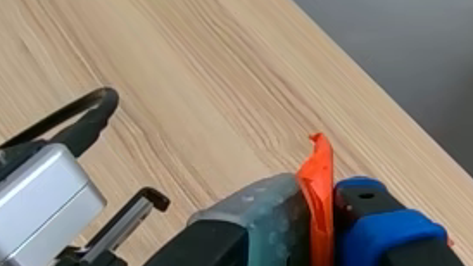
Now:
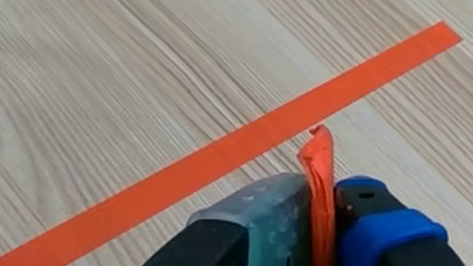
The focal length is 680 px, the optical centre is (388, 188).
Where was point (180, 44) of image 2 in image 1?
hidden
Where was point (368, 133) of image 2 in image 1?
out of view
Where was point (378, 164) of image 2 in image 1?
out of view
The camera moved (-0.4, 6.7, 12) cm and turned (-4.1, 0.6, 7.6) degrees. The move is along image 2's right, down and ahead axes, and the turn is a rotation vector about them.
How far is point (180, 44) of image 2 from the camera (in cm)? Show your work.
Same point in image 1: hidden, so can't triangulate
Depth ≈ 37.5 cm
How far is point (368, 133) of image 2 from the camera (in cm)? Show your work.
Same point in image 1: out of view, so can't triangulate
Depth ≈ 36.5 cm
